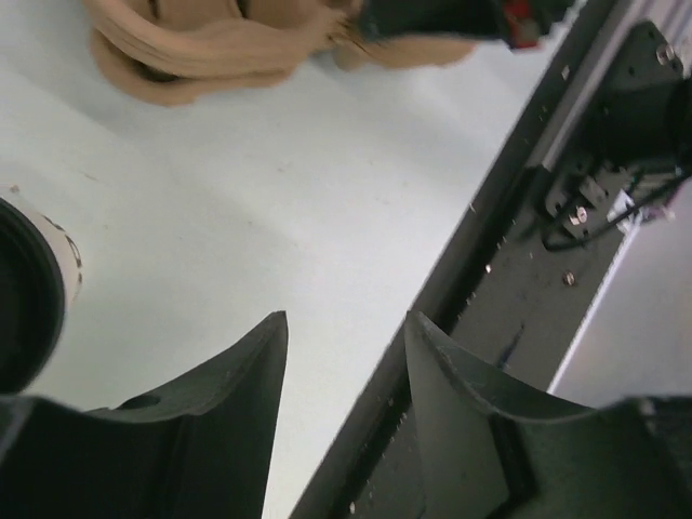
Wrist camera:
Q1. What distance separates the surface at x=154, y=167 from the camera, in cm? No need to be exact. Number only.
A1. 24

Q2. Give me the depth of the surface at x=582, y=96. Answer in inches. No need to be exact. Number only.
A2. 14

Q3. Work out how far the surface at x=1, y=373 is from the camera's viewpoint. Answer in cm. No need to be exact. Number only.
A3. 14

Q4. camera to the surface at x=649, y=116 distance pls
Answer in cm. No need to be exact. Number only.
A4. 31

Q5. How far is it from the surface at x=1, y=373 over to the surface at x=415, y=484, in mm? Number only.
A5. 291

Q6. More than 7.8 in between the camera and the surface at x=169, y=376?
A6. yes

